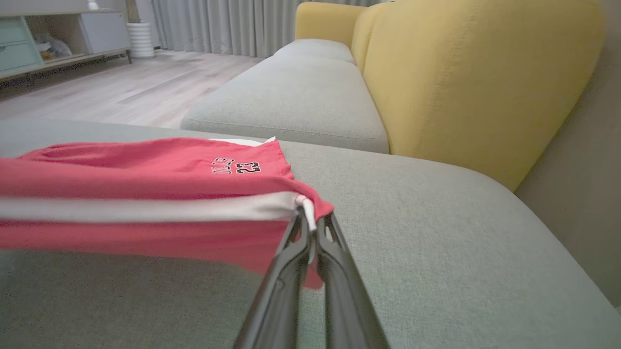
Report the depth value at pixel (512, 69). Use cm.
42.5

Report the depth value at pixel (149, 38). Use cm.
275.0

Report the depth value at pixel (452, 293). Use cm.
22.0

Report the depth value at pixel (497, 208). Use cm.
34.6

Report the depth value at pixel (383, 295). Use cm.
21.1

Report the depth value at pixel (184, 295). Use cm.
19.5

